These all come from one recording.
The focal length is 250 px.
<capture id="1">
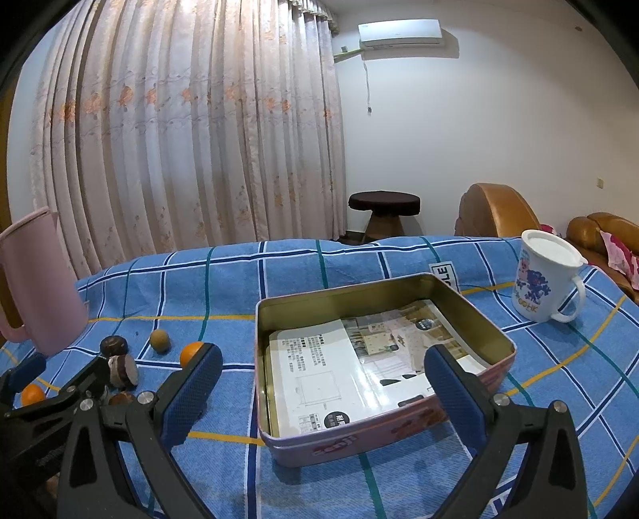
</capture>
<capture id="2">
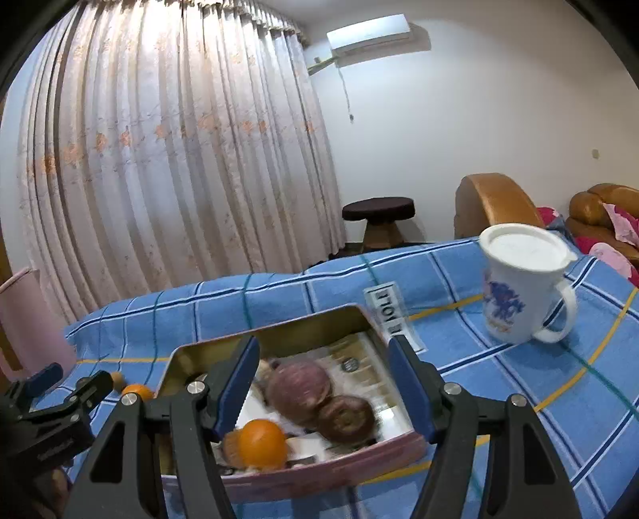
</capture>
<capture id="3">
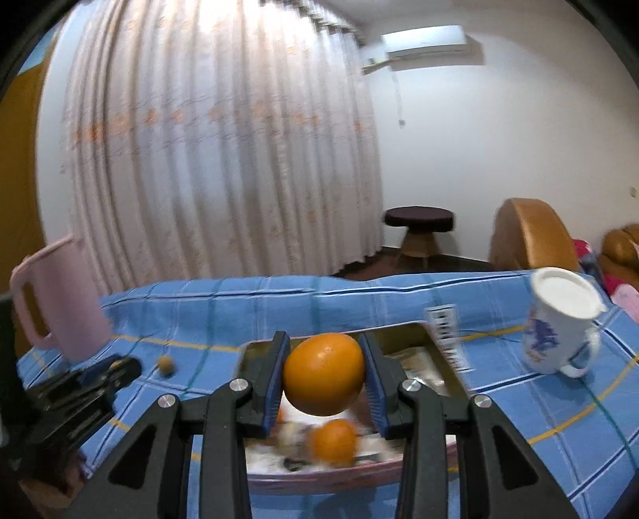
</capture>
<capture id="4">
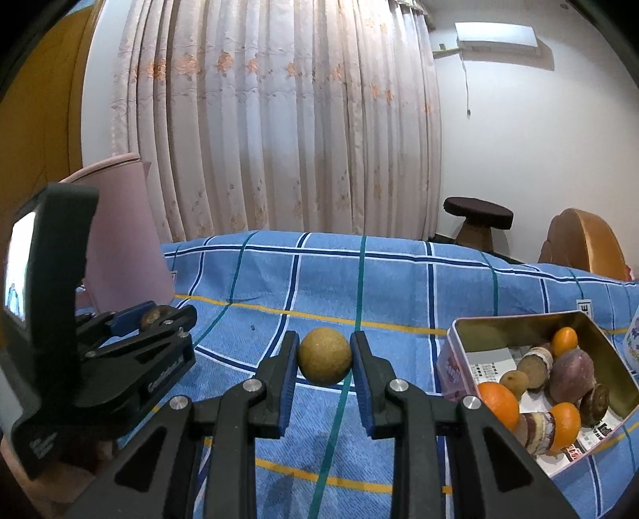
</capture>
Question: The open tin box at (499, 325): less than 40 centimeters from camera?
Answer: Yes.

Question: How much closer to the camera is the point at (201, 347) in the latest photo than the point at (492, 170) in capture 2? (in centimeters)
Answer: 147.4

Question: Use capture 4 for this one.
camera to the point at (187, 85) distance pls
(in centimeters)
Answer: 59.8

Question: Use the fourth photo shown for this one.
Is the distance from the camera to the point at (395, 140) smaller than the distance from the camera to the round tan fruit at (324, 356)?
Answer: No.

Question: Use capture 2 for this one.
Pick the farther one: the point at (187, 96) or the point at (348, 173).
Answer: point at (348, 173)

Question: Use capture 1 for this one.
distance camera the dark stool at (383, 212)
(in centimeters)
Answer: 189.4

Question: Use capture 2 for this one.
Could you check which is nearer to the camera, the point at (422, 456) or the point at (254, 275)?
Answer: point at (422, 456)

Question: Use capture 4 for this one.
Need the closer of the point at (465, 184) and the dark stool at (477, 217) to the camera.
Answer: dark stool at (477, 217)

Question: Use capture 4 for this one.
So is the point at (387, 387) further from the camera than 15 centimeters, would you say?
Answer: No.

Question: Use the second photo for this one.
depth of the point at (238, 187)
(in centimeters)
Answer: 134.5

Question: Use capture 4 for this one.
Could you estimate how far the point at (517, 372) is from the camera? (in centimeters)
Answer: 14.3

